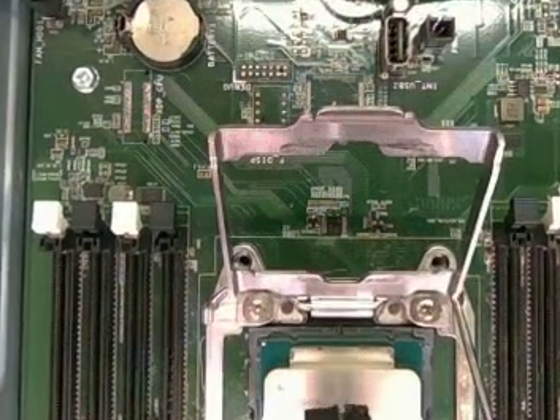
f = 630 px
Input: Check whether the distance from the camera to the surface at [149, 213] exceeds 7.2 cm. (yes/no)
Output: Yes
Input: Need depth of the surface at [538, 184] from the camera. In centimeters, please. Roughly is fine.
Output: 18 cm
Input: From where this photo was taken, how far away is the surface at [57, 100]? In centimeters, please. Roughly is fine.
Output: 18 cm
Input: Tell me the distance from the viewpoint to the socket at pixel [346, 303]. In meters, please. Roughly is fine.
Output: 0.17 m
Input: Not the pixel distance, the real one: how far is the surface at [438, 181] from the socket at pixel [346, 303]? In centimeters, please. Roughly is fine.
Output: 4 cm
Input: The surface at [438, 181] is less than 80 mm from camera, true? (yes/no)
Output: No
